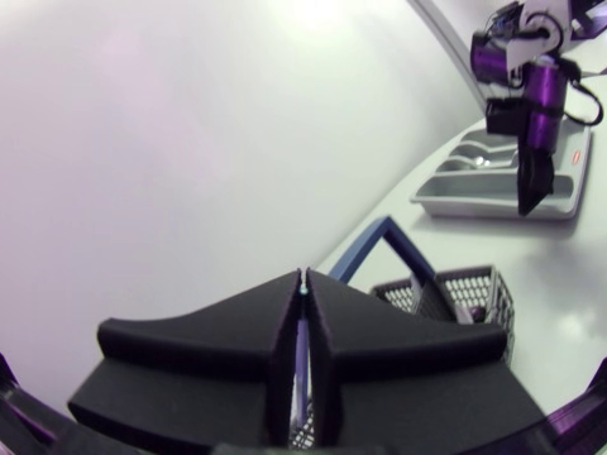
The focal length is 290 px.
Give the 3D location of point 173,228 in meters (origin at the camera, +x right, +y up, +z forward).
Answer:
(-0.314, -0.005, 0.647)

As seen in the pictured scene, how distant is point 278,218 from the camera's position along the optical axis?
29.22 inches

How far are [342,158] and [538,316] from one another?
0.664 metres

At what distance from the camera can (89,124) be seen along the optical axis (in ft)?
1.776

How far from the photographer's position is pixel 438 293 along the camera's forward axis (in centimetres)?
26.5

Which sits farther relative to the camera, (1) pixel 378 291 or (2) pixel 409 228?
(2) pixel 409 228

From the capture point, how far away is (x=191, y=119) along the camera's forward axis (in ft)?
2.117

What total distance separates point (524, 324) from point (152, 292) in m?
0.737

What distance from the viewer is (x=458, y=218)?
0.496 meters

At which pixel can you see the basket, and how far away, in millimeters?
(467,297), 254 millimeters

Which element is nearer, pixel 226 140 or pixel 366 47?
pixel 226 140

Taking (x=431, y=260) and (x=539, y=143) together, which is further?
(x=431, y=260)

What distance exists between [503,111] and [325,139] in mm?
569

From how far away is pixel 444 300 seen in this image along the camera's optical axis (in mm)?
267

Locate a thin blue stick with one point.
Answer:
(304, 348)

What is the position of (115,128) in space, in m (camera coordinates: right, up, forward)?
(-0.470, 0.238, 0.573)

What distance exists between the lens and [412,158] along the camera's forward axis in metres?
0.898

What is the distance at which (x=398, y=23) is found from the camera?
0.869 meters

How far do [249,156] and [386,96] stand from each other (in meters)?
0.508
